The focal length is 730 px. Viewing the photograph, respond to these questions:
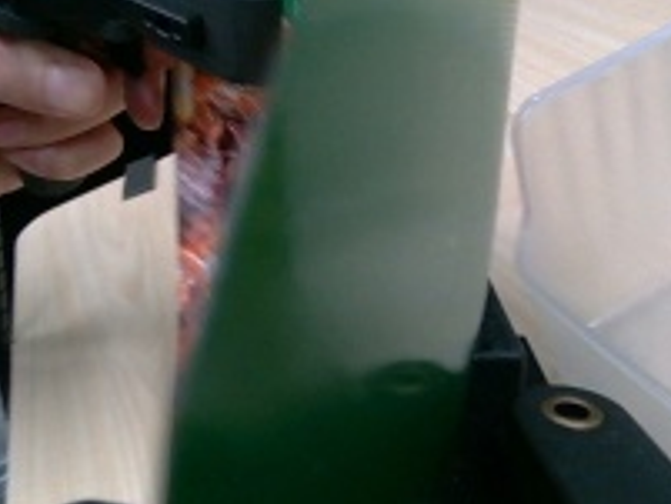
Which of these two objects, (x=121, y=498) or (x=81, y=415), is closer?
(x=121, y=498)

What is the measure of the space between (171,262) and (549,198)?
0.713ft

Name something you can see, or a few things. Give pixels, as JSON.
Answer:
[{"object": "bag", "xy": [358, 252]}]

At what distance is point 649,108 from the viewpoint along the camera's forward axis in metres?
0.235

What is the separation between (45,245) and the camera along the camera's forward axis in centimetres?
44.4

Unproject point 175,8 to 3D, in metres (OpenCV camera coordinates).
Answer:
(-0.039, -0.059, 0.175)

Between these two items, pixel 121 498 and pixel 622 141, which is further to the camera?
pixel 121 498

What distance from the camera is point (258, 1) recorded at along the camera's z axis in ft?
0.533

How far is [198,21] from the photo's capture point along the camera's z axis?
0.171 meters

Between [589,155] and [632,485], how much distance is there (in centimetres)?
18.6

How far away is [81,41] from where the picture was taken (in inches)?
8.41

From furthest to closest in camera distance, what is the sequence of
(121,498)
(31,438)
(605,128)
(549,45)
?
(549,45) > (31,438) > (121,498) > (605,128)

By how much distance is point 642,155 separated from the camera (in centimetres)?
24.2

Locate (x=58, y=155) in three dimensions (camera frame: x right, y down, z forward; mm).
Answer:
(-93, -33, 243)

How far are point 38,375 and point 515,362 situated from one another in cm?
31.3

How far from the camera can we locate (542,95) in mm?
219

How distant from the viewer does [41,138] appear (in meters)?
0.236

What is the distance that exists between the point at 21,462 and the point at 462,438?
0.269 meters
